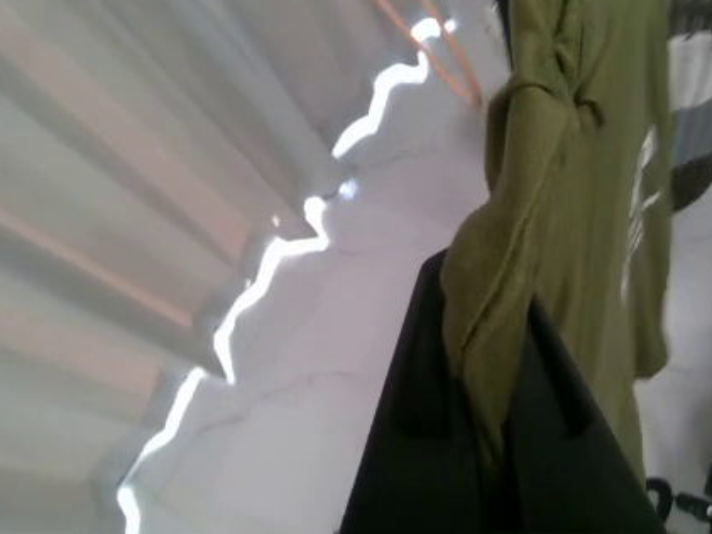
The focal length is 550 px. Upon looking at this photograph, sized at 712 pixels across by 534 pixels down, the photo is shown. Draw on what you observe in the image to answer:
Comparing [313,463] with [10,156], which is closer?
[10,156]

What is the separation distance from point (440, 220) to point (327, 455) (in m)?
0.600

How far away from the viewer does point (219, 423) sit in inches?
51.81

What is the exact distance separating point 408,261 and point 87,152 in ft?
2.261

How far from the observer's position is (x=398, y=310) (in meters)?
1.263

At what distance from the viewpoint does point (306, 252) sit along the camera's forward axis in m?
1.452

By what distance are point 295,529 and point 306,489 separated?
81 mm

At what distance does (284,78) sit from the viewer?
1255 mm

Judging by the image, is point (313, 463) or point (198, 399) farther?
point (198, 399)

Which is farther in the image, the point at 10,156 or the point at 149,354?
the point at 149,354

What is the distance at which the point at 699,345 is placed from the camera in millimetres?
952

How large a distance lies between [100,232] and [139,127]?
0.214 metres

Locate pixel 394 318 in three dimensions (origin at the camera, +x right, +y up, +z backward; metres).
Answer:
(0.093, -0.119, -1.256)

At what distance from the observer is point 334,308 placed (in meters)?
1.337

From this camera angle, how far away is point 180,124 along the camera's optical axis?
113.5 cm

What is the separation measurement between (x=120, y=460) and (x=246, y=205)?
65.4cm

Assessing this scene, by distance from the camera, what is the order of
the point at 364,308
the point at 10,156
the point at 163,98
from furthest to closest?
the point at 364,308
the point at 163,98
the point at 10,156

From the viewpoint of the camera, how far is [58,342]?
110.4 centimetres

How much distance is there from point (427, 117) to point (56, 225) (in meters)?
0.920

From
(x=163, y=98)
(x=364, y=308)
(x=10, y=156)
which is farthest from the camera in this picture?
(x=364, y=308)

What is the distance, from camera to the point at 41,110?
0.952 m

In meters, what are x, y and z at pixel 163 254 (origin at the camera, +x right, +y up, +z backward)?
(-0.409, 0.026, -1.235)

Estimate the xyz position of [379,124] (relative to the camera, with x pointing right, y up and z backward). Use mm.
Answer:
(72, 401, -1558)
